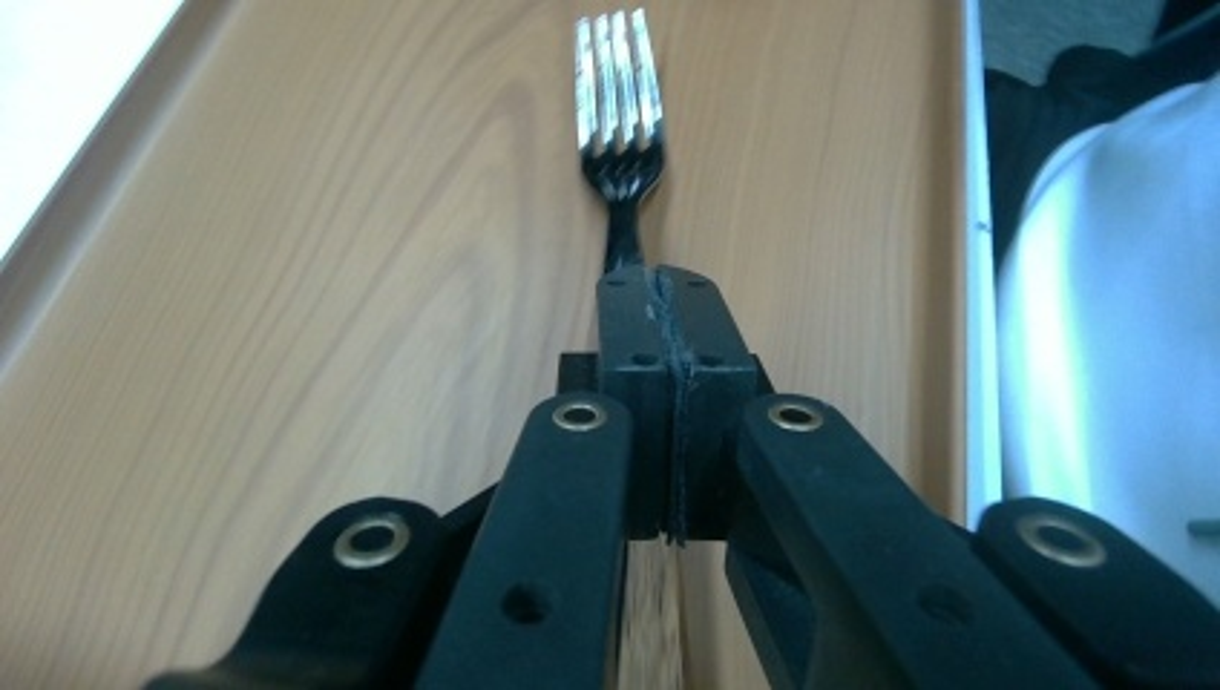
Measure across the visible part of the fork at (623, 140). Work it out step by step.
Physical size ≈ 2.4 cm
Edges: (579, 145), (662, 137)
Apparent size = √((662 - 579)² + (145 - 137)²) = 83 px
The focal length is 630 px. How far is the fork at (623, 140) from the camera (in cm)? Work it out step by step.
Distance from the camera = focal length · physical size / apparent size = 630 · 2.4 / 83 = 18.2 cm
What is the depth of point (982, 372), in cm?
13.5
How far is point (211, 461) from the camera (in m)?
0.159
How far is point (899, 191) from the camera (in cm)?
15.8
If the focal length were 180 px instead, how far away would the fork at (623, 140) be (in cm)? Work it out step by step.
Distance from the camera = focal length · physical size / apparent size = 180 · 2.4 / 83 = 5.2 cm
